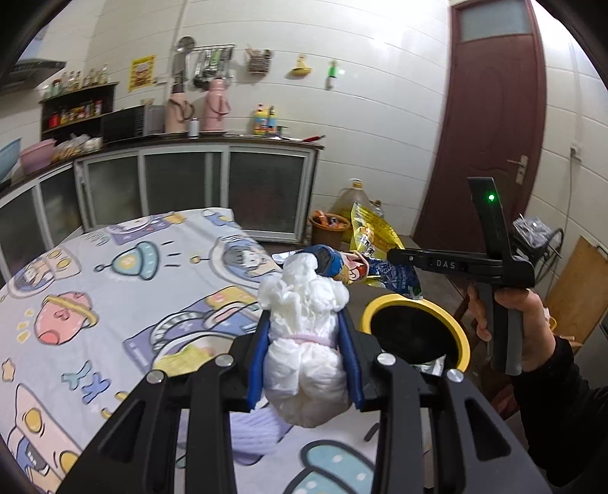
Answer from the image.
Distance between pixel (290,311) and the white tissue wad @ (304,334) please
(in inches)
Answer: 0.5 inches
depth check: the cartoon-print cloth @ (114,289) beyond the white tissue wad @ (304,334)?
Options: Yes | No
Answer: Yes
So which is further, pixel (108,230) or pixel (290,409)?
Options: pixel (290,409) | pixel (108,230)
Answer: pixel (108,230)
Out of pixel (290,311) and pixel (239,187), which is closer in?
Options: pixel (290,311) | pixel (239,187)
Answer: pixel (290,311)
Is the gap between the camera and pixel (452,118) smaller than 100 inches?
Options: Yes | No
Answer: Yes
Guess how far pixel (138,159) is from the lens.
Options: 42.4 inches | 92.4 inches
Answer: 42.4 inches
